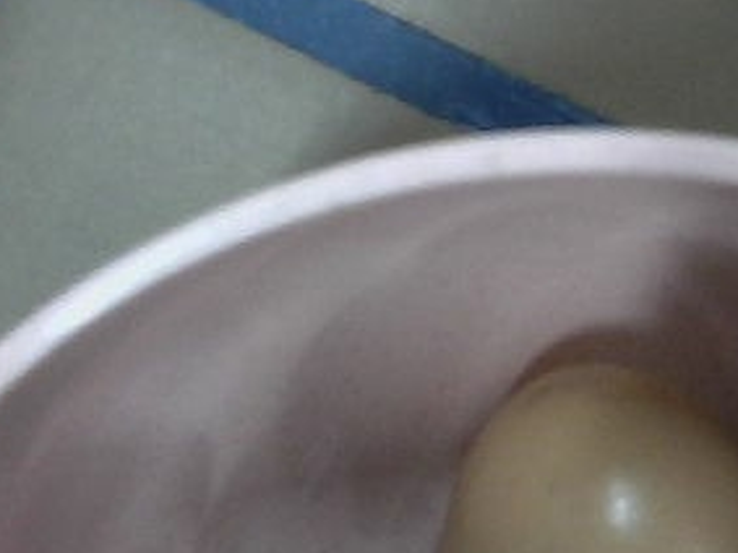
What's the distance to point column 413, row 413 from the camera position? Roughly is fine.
17 centimetres
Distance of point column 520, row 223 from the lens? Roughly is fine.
15 centimetres
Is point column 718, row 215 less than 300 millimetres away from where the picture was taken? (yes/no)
Yes
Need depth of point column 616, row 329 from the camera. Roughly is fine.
16 centimetres
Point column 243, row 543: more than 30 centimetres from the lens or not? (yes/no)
No
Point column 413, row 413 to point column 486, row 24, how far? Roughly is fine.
5 centimetres
